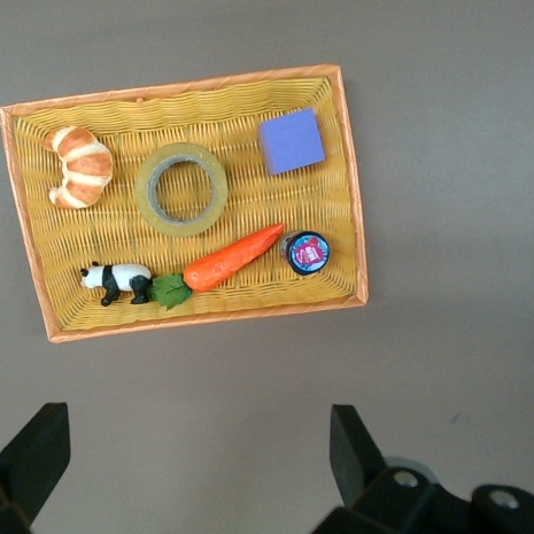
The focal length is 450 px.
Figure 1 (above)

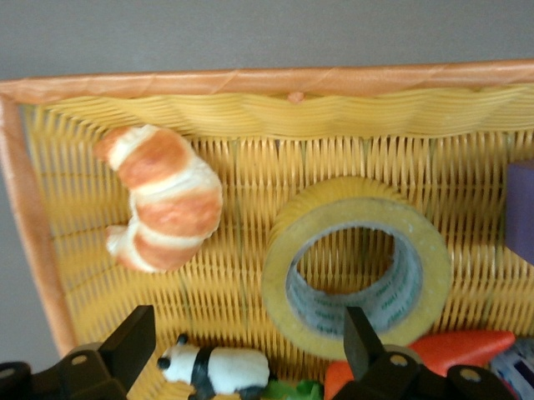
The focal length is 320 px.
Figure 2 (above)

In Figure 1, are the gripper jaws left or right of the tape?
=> right
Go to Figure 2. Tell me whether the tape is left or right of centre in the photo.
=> right
